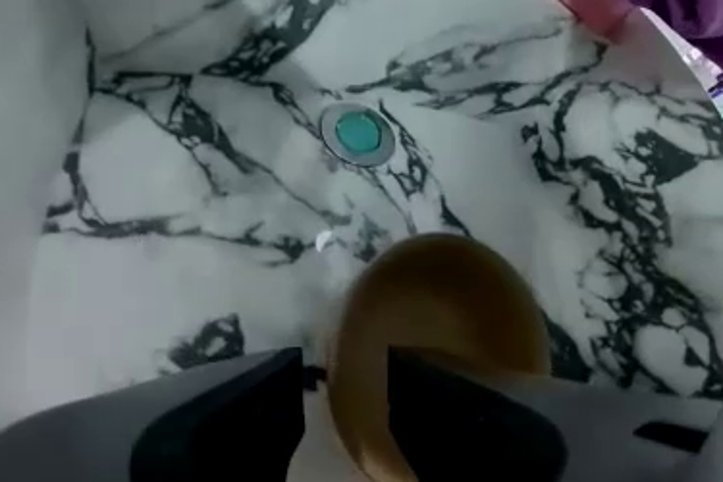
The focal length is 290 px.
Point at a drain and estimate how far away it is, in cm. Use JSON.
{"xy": [357, 133], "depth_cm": 20.9}
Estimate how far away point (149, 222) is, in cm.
13.9
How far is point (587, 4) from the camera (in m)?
0.145
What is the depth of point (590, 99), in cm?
20.2
